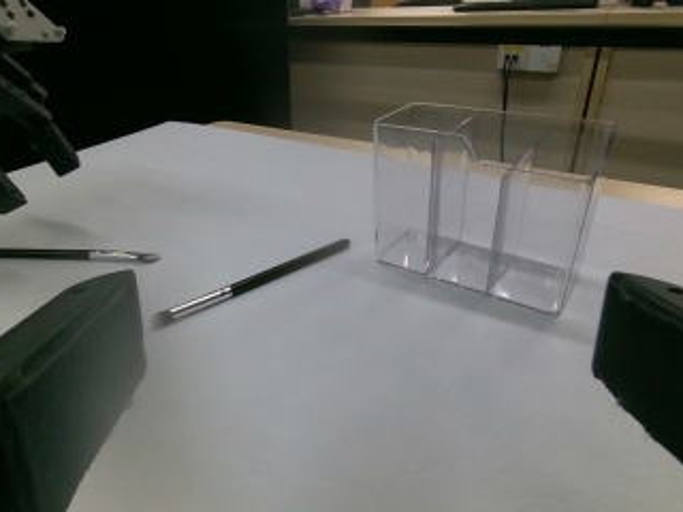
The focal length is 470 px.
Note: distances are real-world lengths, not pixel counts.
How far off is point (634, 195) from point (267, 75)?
118.8 centimetres

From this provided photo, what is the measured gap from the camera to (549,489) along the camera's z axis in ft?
0.607

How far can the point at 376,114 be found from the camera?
170.1 centimetres

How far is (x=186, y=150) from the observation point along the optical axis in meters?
0.583

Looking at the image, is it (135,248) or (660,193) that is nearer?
(135,248)

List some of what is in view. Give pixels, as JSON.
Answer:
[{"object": "clear organiser", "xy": [487, 201]}]

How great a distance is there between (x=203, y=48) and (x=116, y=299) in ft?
4.493

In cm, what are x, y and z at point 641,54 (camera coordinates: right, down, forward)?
(79.0, -53.2, 123.9)

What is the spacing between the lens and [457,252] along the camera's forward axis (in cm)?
29.3

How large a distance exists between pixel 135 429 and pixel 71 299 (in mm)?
173

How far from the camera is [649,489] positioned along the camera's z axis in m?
0.184

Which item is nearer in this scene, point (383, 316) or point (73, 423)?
point (73, 423)

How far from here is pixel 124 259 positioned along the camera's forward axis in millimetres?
351

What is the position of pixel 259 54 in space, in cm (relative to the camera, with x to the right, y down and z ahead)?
(-24.6, -60.4, 137.4)

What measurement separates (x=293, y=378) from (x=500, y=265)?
0.457 ft

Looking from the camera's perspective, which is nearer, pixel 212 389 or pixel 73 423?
pixel 73 423

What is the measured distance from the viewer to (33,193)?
0.481 m

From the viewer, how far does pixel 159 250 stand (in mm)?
364
